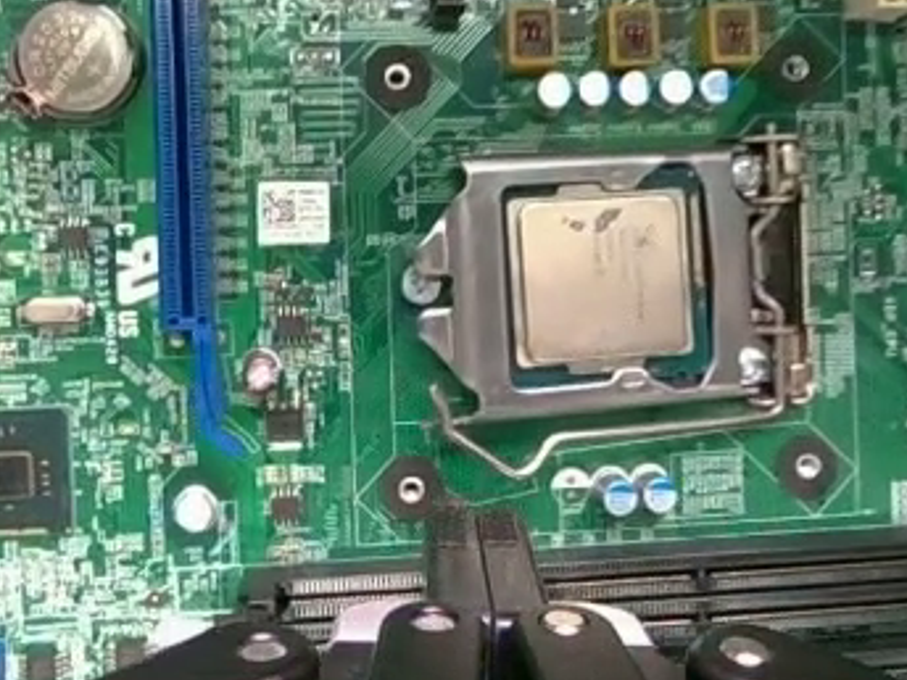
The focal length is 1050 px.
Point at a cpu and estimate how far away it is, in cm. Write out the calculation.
Position in the image: (605, 272)
Endpoints: (594, 188), (606, 367)
Apparent span = √((606 - 594)² + (367 - 188)²) = 179 px
Real span ≈ 3.3 cm
Depth = focal length · real span / apparent span = 1050 · 3.3 / 179 = 19.4 cm
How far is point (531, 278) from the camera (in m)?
0.190
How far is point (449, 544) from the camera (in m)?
0.151
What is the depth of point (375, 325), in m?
0.193
